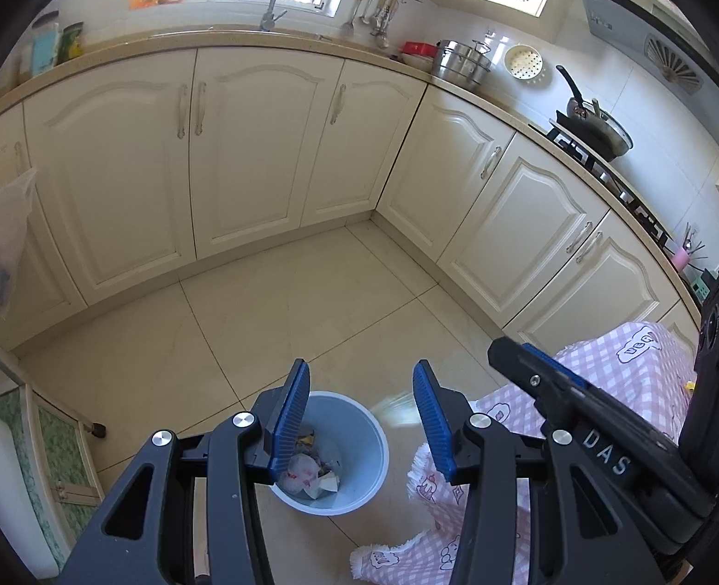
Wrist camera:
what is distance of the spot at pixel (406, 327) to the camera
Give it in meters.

1.060 meters

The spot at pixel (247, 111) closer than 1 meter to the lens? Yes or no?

yes

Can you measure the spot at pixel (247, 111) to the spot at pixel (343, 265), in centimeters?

71.7 centimeters

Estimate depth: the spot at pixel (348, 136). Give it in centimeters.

89.6 centimeters

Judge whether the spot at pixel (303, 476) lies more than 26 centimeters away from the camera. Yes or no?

yes

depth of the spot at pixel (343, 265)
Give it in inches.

46.1 inches

